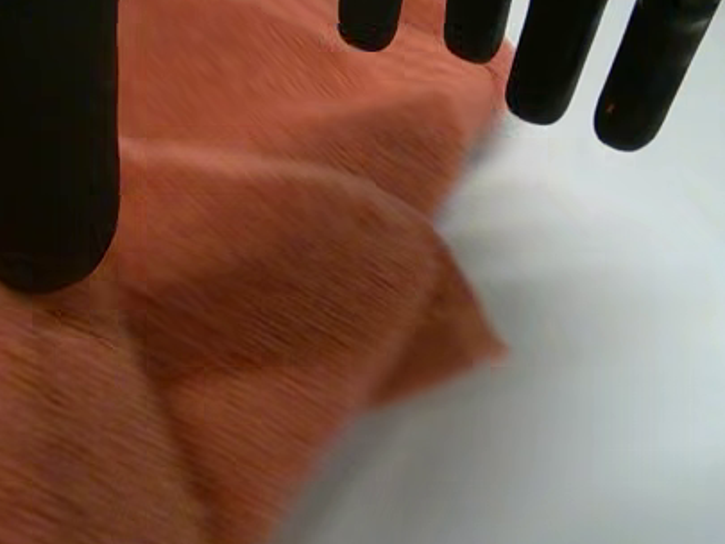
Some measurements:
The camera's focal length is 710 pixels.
Q: Tell me how far into the scene the spot at pixel (539,201) sits, measured from the camera.
1: 10.0 inches
2: 18.5 inches
A: 1
Q: Tell me how far into the scene the spot at pixel (212,13) sits, measured from the camera.
1: 9.1 inches
2: 17.0 inches
A: 1
Q: Tell me how far into the scene the spot at pixel (425,153) sits, measured from the camera.
1: 16.0 inches
2: 8.5 inches
3: 2.4 inches
4: 4.5 inches
A: 2
